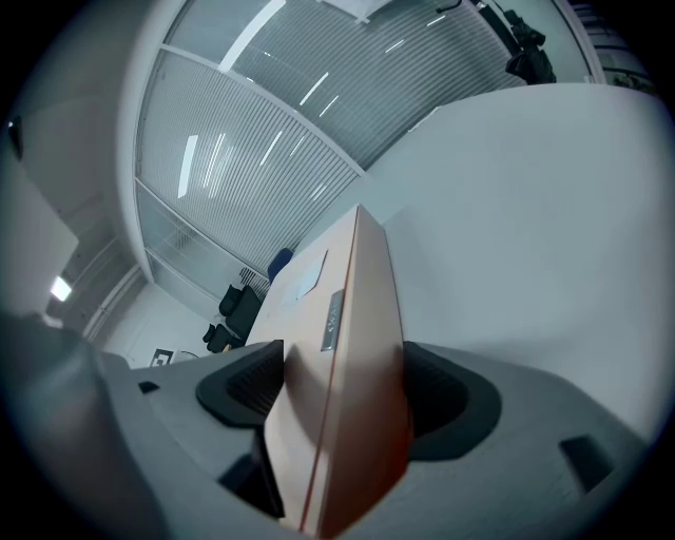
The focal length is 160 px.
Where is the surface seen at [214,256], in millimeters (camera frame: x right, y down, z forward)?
(-1070, -68, 1174)

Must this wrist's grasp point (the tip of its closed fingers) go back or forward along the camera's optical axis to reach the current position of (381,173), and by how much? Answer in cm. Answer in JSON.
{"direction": "forward", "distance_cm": 33.2}

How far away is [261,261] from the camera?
3.707 ft

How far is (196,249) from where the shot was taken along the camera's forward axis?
1141mm

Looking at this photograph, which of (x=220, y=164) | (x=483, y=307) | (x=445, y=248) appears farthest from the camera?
(x=220, y=164)

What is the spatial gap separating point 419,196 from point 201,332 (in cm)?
327.5

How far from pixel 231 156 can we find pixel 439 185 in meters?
0.987

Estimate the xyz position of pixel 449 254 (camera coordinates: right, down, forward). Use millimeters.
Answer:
(89, -8, 112)

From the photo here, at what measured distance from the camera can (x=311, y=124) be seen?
1.788 feet

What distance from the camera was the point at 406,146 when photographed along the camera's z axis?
40.8 centimetres

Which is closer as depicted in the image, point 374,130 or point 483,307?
point 483,307

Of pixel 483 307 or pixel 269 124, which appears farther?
pixel 269 124

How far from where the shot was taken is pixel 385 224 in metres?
0.236

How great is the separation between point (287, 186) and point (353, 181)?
1.143 ft

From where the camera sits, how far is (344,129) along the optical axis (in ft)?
1.866

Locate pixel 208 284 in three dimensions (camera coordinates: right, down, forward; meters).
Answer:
(-1.444, 0.217, 1.473)

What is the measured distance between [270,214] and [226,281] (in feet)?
3.198

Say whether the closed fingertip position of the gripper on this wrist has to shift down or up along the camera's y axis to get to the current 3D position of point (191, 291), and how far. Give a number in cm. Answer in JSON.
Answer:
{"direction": "down", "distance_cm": 30.4}

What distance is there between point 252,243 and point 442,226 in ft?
3.733

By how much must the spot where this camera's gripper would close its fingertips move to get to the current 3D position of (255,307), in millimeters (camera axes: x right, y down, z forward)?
(-719, 323, 1177)

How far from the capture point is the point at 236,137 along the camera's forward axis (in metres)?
0.600

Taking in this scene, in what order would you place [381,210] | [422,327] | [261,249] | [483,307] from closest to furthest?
[483,307] → [422,327] → [381,210] → [261,249]

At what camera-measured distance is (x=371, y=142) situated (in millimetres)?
595

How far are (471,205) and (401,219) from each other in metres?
0.097

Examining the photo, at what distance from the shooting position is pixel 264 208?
859mm

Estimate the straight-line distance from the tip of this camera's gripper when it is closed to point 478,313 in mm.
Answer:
97

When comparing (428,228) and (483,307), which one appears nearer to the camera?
(483,307)
